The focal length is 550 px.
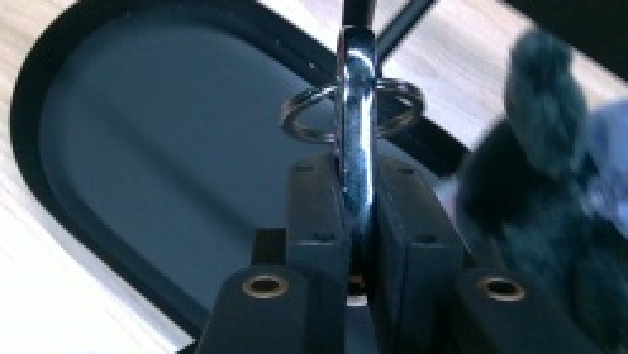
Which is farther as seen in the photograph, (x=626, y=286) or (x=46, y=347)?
(x=46, y=347)

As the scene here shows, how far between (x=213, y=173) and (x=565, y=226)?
19.8 cm

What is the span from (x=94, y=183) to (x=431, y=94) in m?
0.193

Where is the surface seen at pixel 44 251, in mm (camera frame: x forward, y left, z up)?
(293, 145, -40)

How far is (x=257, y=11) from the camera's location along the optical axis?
1.022 feet

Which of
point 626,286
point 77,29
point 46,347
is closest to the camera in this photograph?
point 626,286

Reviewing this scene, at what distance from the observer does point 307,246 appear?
0.260 ft

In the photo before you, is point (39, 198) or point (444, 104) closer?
point (39, 198)

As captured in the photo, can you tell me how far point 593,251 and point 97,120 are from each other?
0.262 m

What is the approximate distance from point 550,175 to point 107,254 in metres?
0.229

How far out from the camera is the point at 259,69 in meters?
0.314

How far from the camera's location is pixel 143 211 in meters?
0.295

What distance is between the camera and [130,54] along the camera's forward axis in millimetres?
318

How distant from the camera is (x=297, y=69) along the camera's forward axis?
0.312m

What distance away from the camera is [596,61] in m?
0.124

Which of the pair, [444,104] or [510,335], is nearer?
[510,335]

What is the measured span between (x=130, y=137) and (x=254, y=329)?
0.859 feet

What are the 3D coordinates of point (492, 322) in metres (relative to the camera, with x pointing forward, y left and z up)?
(0.066, -0.021, -0.017)

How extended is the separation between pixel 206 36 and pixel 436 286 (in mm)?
272

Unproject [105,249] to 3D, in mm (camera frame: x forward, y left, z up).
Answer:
(291, 111, -38)

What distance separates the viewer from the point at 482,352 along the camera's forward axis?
0.210ft

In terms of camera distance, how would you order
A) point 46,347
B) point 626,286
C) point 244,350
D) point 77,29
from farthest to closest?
1. point 77,29
2. point 46,347
3. point 626,286
4. point 244,350

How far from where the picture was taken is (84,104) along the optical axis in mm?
311
